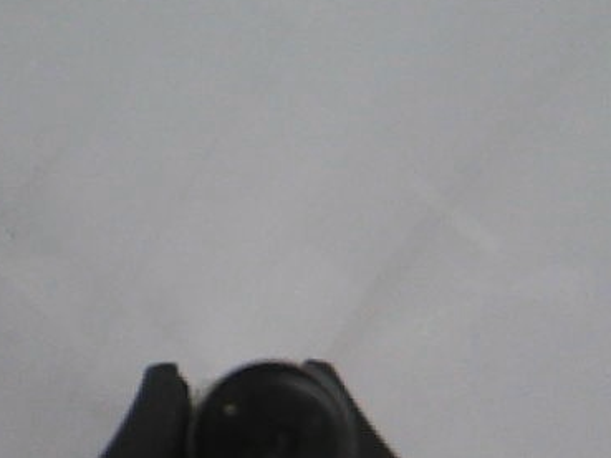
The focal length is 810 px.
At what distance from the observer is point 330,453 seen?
0.089 meters

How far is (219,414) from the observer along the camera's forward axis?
0.079 metres

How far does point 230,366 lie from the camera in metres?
0.221

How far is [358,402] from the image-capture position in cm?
21.6

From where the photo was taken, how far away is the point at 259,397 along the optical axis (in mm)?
83

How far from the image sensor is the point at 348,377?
0.218 metres
